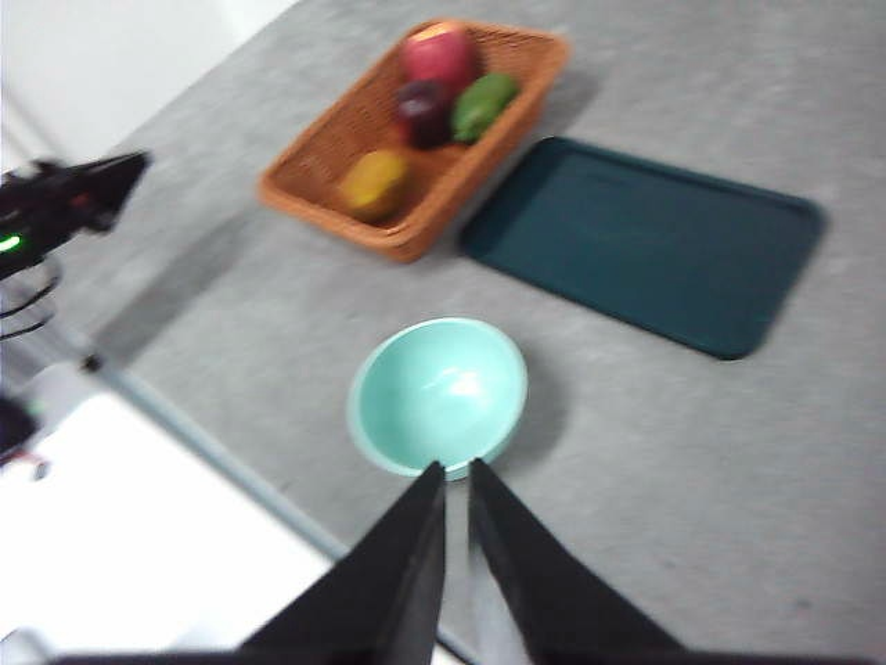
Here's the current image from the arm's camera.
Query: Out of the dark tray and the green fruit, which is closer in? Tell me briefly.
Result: The dark tray is the nearer one.
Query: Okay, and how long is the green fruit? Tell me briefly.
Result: Looks like 7.5 centimeters.
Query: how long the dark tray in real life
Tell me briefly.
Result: close to 26.1 centimeters
